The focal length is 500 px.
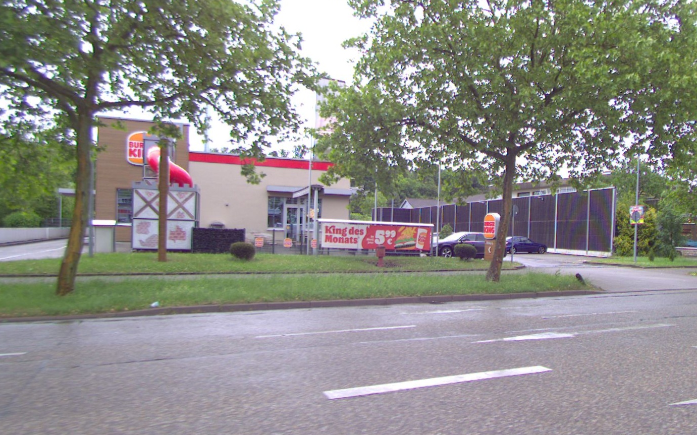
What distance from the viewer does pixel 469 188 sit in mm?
18390

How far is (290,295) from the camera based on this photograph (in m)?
12.0

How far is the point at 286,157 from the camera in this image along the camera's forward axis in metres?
30.9

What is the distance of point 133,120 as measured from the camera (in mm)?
29061

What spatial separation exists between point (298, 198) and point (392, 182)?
11934mm

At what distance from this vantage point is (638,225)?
109ft

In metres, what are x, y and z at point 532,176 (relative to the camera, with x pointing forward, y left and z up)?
(19.56, -7.44, 1.61)

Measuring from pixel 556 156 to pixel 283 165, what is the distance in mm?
16770

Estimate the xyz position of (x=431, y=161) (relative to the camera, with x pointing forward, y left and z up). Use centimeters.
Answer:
(1833, -311, 200)

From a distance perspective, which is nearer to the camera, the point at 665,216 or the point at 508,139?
the point at 508,139

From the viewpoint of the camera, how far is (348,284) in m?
13.3

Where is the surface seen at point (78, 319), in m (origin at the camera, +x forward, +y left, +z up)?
(10.43, 5.33, -1.96)

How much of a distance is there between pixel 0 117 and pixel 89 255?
16.2 ft

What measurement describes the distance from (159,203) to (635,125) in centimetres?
1554

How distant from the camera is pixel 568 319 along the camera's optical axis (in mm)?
9234

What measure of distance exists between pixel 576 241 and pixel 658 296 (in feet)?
85.4

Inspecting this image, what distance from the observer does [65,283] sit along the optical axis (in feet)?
38.4

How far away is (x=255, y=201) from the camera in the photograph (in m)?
30.5

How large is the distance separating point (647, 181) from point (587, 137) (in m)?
27.1

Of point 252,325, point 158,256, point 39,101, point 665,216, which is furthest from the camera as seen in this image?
point 665,216

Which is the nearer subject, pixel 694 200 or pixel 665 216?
pixel 694 200

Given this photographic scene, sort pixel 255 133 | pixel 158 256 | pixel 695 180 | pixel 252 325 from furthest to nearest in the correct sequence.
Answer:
pixel 695 180 → pixel 158 256 → pixel 255 133 → pixel 252 325

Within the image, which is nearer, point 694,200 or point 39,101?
point 39,101
